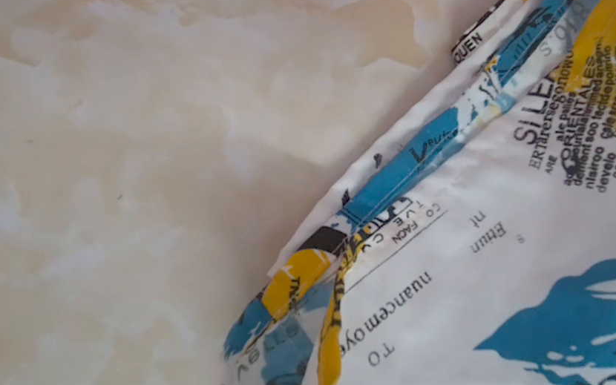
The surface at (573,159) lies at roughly 18.4 centimeters from the camera.
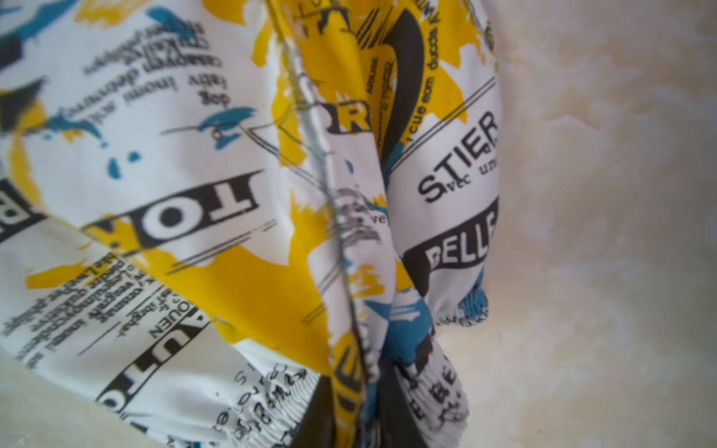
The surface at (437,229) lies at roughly 9.8 centimeters from the camera.
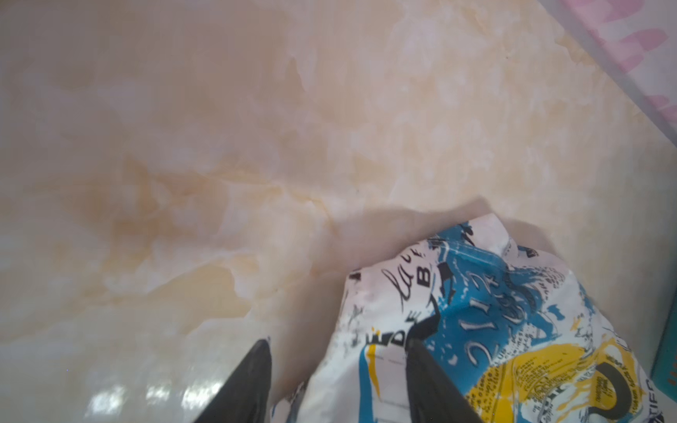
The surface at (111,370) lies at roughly 10.9 centimeters from the camera.
